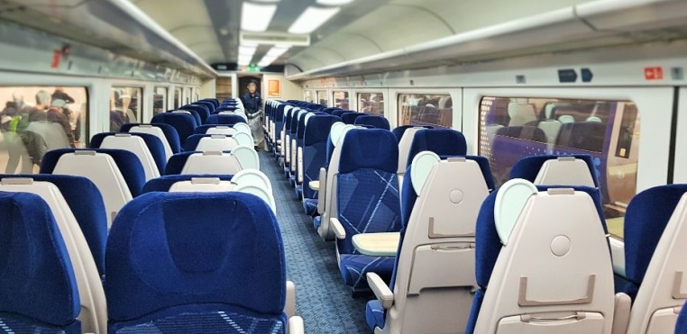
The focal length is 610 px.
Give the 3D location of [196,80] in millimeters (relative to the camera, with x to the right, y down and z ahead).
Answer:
(-5516, -3260, 23267)

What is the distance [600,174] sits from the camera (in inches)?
196

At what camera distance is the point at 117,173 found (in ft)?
12.2

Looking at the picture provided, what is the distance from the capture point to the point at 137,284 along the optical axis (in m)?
1.81

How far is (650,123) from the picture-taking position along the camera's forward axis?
3949 mm

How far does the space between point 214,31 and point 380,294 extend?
30.9 feet

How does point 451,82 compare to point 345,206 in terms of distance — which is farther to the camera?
point 451,82

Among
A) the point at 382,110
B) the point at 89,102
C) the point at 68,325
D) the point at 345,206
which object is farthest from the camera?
the point at 382,110

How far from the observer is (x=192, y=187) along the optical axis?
2615mm

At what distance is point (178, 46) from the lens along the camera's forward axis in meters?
8.63

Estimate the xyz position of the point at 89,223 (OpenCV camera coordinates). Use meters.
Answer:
(-1.15, 0.26, 2.80)

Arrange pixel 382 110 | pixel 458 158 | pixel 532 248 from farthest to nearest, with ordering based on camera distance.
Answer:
1. pixel 382 110
2. pixel 458 158
3. pixel 532 248

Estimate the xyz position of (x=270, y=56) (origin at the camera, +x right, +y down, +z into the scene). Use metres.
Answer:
(-2.39, -3.65, 20.29)

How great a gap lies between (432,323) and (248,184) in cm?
191

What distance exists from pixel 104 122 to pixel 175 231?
6.48 metres

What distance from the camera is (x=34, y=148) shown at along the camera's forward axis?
6.30 meters

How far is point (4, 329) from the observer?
1.83m

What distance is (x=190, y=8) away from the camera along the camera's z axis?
862 cm

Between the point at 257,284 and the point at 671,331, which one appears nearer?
the point at 257,284

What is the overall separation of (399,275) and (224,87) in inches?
1076

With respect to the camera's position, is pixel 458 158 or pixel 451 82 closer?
pixel 458 158

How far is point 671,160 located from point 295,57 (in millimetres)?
17893

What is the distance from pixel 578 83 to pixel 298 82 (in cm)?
2389
